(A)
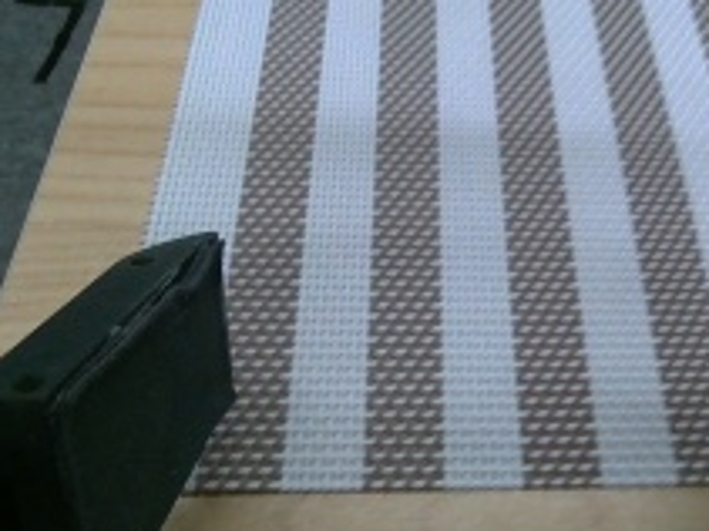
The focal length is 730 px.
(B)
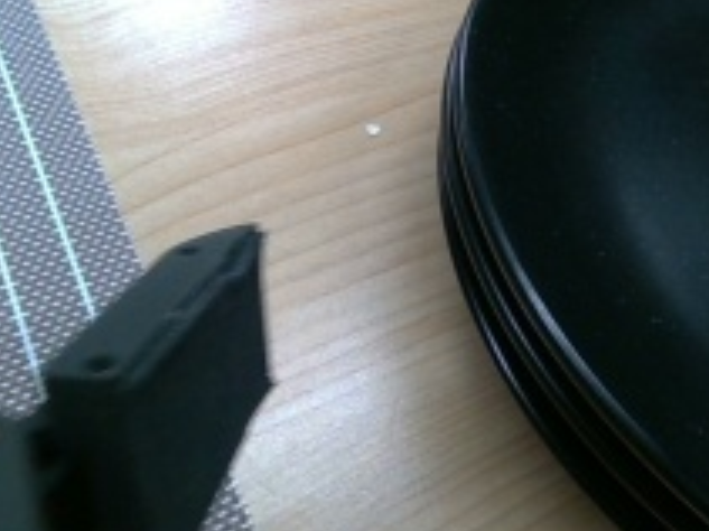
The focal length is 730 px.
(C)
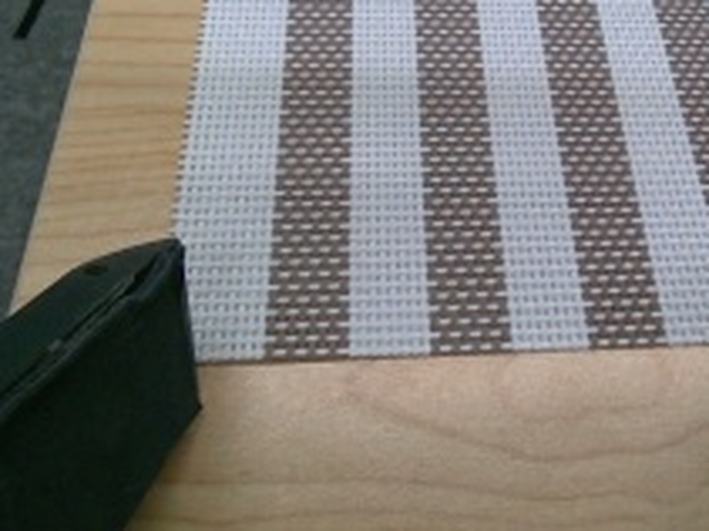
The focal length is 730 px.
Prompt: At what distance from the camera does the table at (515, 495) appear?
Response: 93 mm

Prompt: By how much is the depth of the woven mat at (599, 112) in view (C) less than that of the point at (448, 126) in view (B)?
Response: 39 mm

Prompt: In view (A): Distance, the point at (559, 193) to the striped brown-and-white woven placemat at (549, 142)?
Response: 11 mm

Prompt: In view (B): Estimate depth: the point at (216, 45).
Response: 210 mm

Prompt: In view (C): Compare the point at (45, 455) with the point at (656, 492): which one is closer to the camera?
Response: the point at (45, 455)

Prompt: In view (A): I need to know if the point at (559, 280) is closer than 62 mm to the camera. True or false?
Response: false

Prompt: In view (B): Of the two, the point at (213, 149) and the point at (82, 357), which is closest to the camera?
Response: the point at (82, 357)

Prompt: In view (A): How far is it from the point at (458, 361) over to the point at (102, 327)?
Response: 56 mm

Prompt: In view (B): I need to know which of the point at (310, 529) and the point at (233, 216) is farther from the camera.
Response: the point at (233, 216)

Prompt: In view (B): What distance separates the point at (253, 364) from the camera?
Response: 94 mm

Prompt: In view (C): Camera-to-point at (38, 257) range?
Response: 113 mm

